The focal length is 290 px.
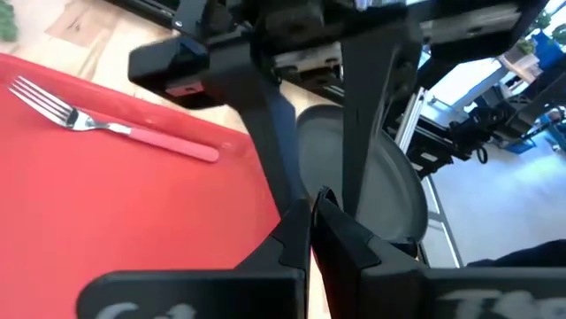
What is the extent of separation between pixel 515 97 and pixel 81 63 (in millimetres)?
766

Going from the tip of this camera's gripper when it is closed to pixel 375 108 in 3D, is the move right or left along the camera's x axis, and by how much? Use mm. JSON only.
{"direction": "right", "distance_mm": 27}

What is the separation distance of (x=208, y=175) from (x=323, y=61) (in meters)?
0.22

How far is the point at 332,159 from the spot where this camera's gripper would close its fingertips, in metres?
0.34

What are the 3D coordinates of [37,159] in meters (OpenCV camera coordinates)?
(-0.218, -0.002, 0.249)

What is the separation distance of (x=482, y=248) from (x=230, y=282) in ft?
8.59

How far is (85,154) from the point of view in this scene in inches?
10.68

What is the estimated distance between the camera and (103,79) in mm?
326

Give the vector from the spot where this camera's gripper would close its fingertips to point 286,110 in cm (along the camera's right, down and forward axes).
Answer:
(-1.0, -4.8, 4.8)

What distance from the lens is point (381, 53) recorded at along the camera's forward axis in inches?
4.40

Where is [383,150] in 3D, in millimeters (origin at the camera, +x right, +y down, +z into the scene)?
(171, -22, 501)

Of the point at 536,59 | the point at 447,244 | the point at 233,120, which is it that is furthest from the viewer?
the point at 536,59

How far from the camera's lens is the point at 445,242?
1945mm

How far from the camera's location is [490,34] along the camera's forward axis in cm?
12.7

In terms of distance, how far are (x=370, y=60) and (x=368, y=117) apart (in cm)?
2.2

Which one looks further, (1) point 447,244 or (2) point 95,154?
(1) point 447,244

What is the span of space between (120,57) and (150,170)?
0.17 m

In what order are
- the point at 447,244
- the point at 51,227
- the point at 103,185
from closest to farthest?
1. the point at 51,227
2. the point at 103,185
3. the point at 447,244

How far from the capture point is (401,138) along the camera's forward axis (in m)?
0.53

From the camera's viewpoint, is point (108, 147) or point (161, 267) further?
point (108, 147)

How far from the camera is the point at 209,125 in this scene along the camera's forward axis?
1.098 ft

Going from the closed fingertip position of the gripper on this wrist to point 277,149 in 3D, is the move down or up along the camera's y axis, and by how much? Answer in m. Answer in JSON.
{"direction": "up", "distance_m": 0.025}

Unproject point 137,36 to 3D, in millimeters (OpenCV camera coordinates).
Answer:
(-203, -172, 389)

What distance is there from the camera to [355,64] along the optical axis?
0.381ft

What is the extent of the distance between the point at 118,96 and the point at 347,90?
26.9cm

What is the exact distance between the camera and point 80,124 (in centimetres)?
28.0
